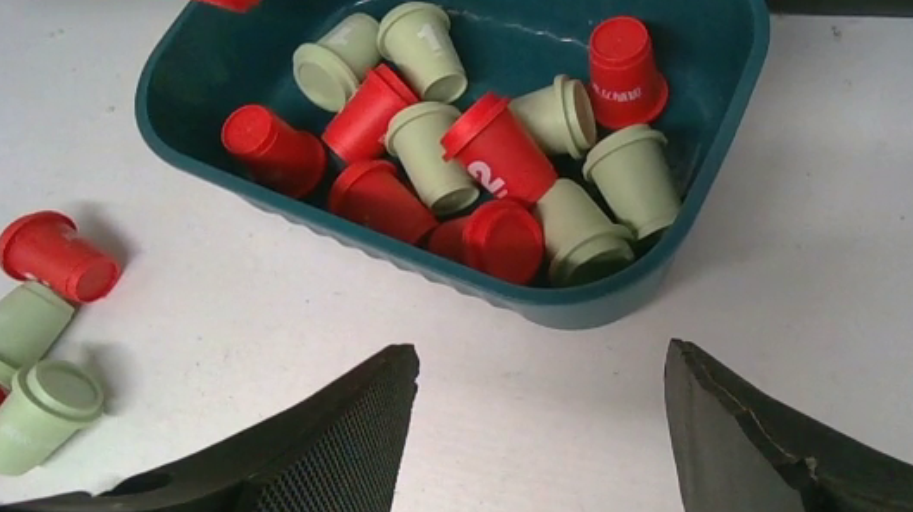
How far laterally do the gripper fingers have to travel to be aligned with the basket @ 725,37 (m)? right 0.082 meters
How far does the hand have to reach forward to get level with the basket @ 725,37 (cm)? about 17.3 centimeters
